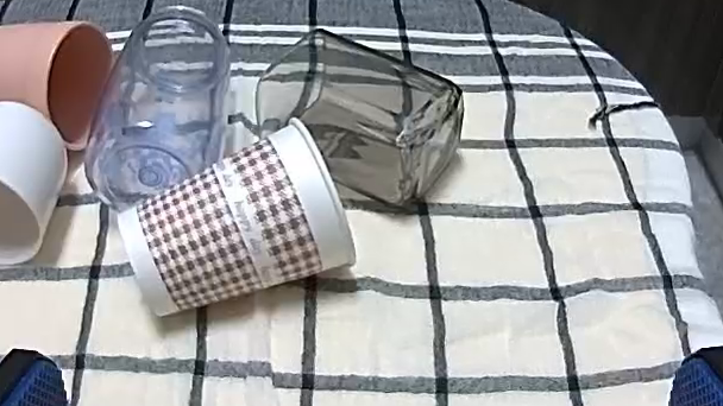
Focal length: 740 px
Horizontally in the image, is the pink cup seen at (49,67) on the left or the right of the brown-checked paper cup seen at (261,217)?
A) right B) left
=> B)
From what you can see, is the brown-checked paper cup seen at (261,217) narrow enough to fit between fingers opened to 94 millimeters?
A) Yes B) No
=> A)
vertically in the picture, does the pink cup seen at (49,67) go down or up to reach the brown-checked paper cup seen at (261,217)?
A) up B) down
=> B)
